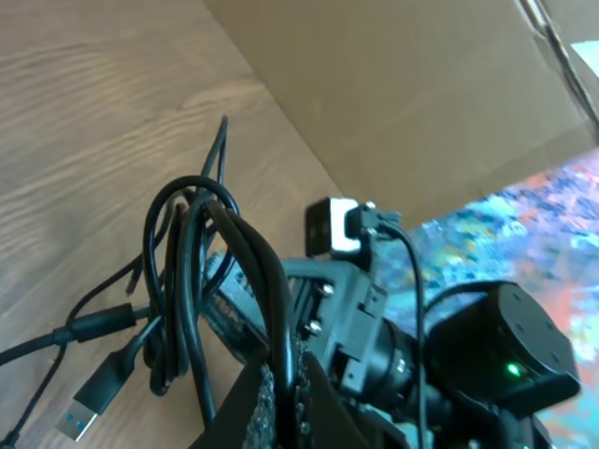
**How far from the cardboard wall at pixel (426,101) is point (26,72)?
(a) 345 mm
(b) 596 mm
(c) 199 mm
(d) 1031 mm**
b

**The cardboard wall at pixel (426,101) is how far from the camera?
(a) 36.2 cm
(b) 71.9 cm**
b

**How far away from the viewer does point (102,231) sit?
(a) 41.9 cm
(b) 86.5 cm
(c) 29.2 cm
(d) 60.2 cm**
a

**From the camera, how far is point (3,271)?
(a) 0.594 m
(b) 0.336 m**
b

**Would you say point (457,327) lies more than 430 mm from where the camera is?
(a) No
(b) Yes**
a

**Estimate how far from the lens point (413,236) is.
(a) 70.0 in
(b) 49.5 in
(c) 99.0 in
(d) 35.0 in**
d

